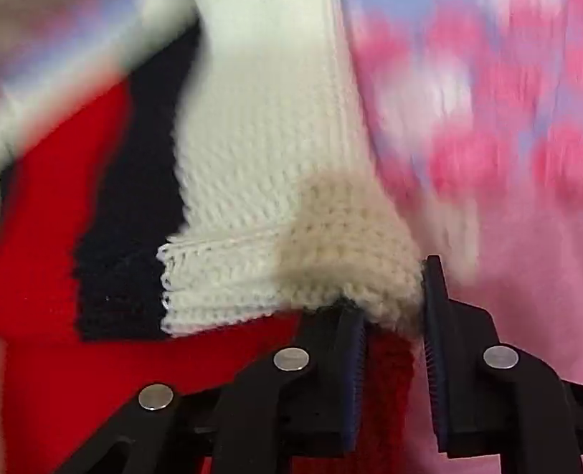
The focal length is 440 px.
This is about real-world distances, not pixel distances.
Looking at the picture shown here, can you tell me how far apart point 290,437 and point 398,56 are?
155 millimetres

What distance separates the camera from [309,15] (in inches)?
5.78

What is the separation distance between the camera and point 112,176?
169mm

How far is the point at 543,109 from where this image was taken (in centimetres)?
13.2

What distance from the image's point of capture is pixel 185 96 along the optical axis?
0.163m

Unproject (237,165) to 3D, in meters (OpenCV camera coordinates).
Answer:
(-0.017, -0.021, 0.134)

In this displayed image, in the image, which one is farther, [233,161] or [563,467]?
[233,161]

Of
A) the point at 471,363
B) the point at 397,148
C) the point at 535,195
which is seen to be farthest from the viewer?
the point at 397,148

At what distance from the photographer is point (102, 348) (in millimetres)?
144

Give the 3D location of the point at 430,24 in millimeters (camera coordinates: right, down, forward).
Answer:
(58, -92, 170)

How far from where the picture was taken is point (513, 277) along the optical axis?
12.0 cm

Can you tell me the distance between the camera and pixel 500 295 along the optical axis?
0.120 metres

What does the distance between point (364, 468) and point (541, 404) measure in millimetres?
53

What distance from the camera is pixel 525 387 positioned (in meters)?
0.065

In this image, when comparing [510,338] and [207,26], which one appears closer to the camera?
[510,338]

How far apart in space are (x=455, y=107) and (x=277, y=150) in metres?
0.071

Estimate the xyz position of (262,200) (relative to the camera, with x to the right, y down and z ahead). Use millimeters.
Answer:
(-8, -10, 123)

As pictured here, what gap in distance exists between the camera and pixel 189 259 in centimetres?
12.8

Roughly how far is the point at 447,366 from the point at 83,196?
0.518 feet

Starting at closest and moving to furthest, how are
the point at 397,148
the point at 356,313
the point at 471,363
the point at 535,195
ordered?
the point at 471,363
the point at 356,313
the point at 535,195
the point at 397,148

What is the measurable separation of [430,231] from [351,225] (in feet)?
0.144

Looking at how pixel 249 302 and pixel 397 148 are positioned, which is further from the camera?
pixel 397 148

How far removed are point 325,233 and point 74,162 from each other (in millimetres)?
144
